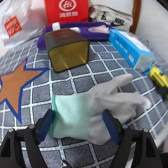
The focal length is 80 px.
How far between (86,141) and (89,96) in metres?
0.071

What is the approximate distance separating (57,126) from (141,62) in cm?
24.1

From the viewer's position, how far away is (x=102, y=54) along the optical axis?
212mm

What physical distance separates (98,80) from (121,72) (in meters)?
0.066

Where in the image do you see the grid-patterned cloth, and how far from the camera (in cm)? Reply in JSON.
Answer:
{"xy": [80, 80], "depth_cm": 15.4}

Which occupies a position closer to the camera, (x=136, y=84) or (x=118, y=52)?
(x=136, y=84)

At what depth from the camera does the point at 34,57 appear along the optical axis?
191 millimetres

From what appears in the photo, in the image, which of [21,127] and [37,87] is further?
[37,87]

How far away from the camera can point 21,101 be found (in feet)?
0.388

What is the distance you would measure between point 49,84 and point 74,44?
3.49 inches

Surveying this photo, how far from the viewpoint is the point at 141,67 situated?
0.621ft

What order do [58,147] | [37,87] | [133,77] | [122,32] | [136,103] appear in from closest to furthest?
[58,147], [136,103], [37,87], [133,77], [122,32]

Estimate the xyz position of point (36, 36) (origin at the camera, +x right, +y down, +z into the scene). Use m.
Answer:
(-0.236, -0.252, 0.294)

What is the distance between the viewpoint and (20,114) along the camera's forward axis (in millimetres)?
105

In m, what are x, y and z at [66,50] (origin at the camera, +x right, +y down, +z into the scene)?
(-0.031, -0.060, 0.132)

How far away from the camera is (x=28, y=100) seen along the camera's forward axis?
122 millimetres

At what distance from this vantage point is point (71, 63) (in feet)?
0.529

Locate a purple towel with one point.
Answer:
(82, 36)

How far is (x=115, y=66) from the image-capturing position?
0.607 feet

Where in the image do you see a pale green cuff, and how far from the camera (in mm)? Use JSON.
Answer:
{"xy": [72, 113], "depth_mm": 106}
